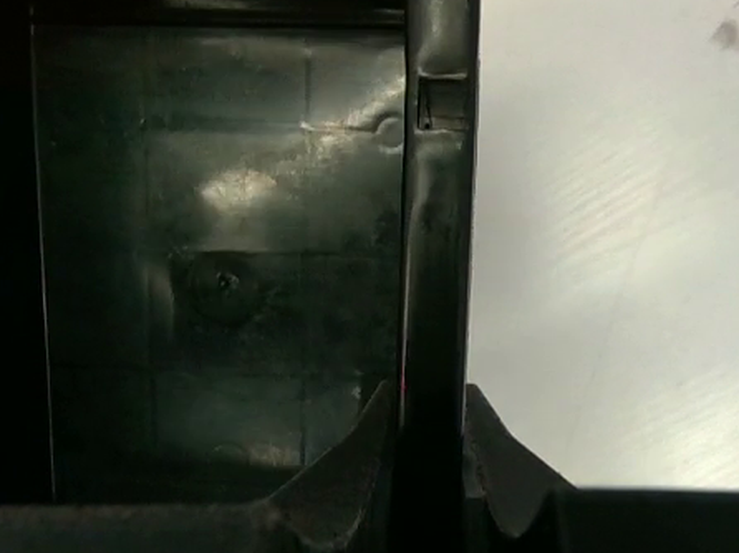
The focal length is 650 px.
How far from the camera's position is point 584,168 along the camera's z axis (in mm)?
271

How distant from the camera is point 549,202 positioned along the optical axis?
0.903ft

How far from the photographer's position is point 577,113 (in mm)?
272

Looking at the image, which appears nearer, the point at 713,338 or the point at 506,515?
the point at 506,515

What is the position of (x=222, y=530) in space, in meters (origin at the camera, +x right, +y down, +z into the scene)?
(-0.008, 0.014, 0.036)

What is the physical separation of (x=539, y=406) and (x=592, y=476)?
0.04 m

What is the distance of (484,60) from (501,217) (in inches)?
2.70

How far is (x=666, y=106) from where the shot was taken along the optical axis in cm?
26.2

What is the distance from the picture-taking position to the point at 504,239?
28.0 centimetres

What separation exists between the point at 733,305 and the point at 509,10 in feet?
0.51

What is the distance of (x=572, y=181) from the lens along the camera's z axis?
272mm

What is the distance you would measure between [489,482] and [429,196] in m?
0.04

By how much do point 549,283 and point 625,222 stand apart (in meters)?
0.04

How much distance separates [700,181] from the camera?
258mm

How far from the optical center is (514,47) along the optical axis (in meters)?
0.28

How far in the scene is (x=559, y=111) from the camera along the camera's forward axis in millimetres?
274

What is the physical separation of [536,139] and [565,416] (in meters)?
0.12

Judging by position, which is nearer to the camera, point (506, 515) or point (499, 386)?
point (506, 515)

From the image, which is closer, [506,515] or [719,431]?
[506,515]

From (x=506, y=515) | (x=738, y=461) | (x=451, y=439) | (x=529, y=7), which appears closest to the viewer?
(x=506, y=515)

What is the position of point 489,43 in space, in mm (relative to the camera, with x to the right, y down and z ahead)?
(52, -101, 282)

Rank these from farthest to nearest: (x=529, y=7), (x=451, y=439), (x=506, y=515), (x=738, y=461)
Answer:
(x=529, y=7) → (x=738, y=461) → (x=451, y=439) → (x=506, y=515)

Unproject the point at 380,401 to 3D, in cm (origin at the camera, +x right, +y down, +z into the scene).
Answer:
(0.2, 2.5, 12.8)
